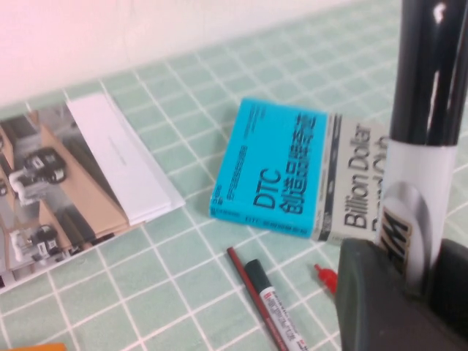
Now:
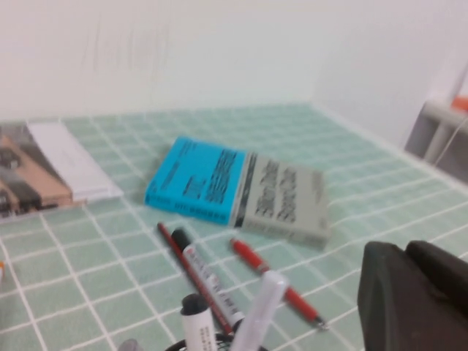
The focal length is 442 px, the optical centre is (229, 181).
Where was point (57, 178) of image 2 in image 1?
[109, 195]
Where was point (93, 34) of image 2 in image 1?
out of view
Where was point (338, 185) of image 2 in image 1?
hidden
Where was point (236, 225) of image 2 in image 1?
[320, 239]
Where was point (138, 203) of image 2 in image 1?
[203, 215]
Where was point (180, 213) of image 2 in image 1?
[253, 226]
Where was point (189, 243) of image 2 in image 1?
[267, 282]
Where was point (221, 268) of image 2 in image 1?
[305, 310]
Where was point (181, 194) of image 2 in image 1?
[252, 203]
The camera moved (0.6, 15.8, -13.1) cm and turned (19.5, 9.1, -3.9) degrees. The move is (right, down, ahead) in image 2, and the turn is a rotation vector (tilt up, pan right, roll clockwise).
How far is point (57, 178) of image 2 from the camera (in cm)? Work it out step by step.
In image 1: (109, 195)
Lens distortion: small
With the camera's turn undone = (109, 195) rotated by (-19.5, -9.1, 3.9) degrees = (11, 347)
Disparity in y = 347 − 178 = 169 px
Pixels from centre = 347 − 181 = 166 px
Depth = (focal length × move down − pixels from centre × move ahead) ÷ disparity = (442 × 15.8 − 166 × (-13.1)) ÷ 169 = (6983.6 − (-2174.6)) ÷ 169 = 9158.2 ÷ 169 = 54.2 cm
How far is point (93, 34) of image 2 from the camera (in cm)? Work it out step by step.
In image 1: out of view, so can't triangulate
Estimated depth ≈ 70.6 cm
